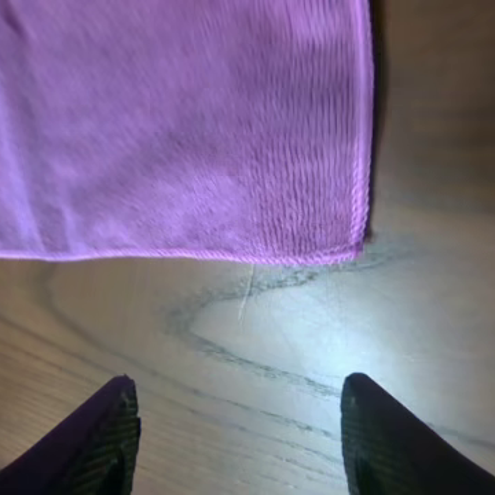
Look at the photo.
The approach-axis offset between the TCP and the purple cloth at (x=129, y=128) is 12.1 centimetres.
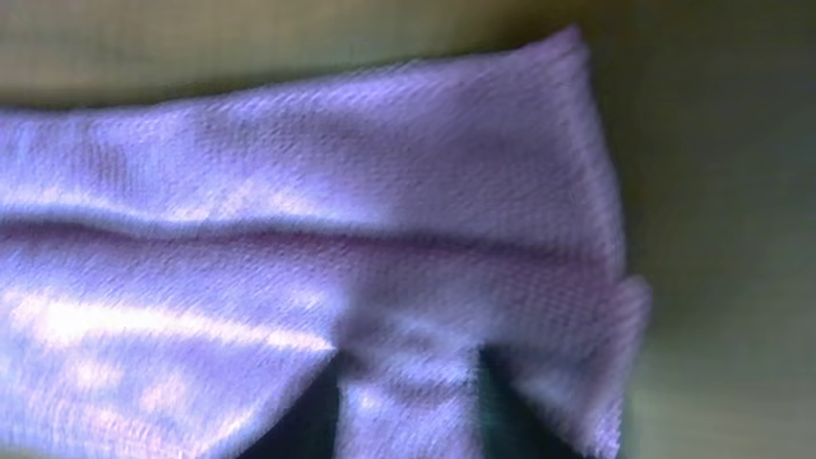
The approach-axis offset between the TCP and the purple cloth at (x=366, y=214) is 0.7 centimetres.
